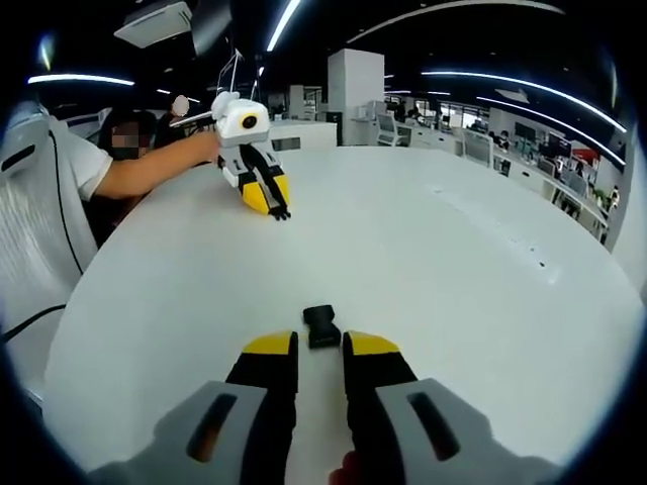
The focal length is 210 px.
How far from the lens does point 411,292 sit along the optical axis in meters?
0.16

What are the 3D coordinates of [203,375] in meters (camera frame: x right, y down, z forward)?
(-0.074, 0.083, 0.099)

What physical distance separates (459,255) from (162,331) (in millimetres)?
289

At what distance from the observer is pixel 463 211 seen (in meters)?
0.29

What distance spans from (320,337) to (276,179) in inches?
8.61

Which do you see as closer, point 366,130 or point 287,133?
point 287,133

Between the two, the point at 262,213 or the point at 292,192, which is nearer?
the point at 262,213

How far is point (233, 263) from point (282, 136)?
2012mm

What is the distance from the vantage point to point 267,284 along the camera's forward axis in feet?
0.56

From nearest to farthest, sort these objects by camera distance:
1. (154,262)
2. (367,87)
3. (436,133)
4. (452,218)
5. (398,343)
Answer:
(398,343)
(154,262)
(452,218)
(436,133)
(367,87)

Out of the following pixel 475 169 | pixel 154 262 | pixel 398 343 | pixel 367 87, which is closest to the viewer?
pixel 398 343

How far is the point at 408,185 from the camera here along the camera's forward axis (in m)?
0.38

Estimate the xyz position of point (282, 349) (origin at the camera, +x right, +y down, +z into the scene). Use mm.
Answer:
(-18, 49, 89)

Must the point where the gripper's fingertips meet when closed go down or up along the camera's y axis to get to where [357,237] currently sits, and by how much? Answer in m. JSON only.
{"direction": "up", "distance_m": 0.060}

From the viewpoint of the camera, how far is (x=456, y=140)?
1.95 meters

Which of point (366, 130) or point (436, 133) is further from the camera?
point (366, 130)

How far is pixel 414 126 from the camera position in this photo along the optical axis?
2.57m

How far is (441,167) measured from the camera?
562 millimetres

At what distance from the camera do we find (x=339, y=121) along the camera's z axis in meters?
4.21

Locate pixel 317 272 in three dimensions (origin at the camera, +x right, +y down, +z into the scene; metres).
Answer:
(-0.004, 0.025, 0.182)

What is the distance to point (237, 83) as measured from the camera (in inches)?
24.59

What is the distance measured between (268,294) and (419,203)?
0.26m

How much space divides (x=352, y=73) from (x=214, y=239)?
4952 millimetres

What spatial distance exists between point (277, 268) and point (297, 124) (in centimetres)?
208.5

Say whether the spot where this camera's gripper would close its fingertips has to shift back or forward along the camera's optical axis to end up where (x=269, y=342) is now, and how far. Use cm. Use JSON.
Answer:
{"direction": "back", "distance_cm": 3.3}

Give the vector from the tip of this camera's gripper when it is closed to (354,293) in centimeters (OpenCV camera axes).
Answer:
(1.3, -1.6, 3.4)

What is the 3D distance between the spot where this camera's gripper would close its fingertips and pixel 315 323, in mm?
16
